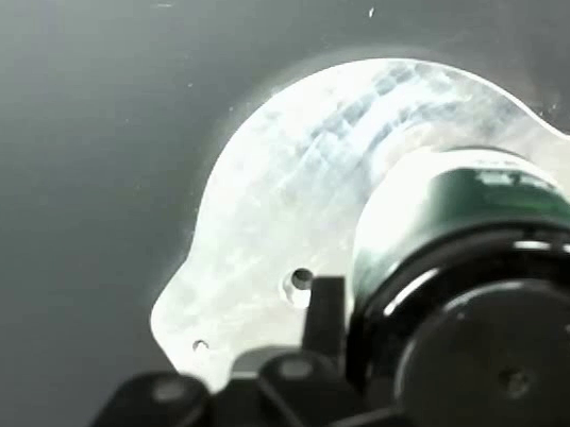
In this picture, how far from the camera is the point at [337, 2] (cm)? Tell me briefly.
28.5 cm.
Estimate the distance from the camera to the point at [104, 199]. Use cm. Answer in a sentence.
It's about 31.3 cm away.
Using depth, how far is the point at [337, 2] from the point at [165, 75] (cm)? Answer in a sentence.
The distance is about 7.0 cm.
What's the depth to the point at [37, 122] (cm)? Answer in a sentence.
The depth is 30.8 cm.
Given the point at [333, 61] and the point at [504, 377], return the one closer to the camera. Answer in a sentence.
The nearer one is the point at [504, 377].
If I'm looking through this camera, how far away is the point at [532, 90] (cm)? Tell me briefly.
About 28.5 cm.
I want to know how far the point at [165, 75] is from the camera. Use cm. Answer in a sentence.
It's 29.8 cm away.
